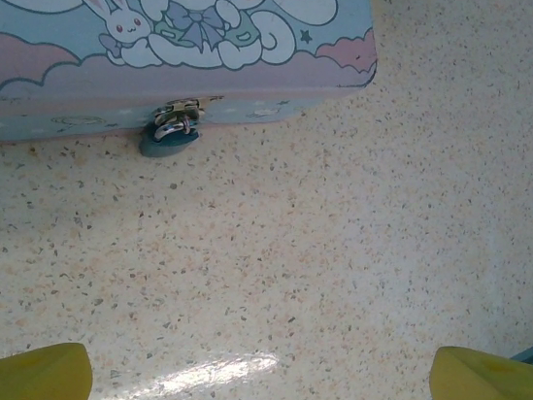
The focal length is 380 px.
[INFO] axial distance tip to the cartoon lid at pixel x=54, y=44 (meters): 0.058
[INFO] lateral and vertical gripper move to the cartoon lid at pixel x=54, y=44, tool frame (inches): left: 2.5, up: 2.8
